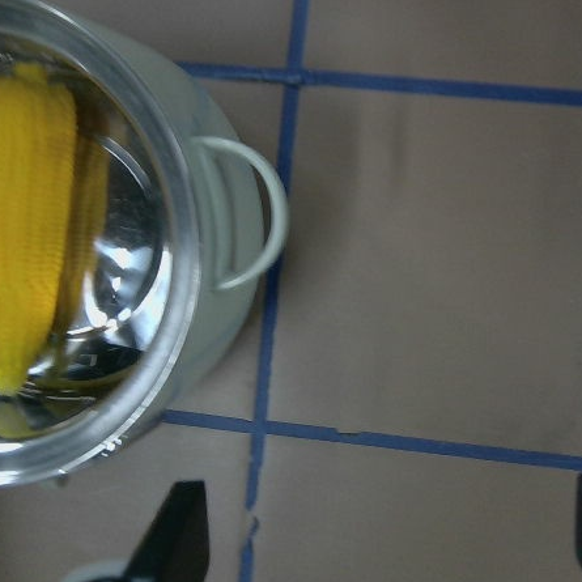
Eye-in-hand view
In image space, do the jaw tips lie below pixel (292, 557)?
No

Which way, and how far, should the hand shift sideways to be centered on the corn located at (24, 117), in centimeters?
Left: 17.6 centimeters

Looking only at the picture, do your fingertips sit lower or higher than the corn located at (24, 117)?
Lower

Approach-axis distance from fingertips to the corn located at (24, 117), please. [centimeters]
16.0 centimeters

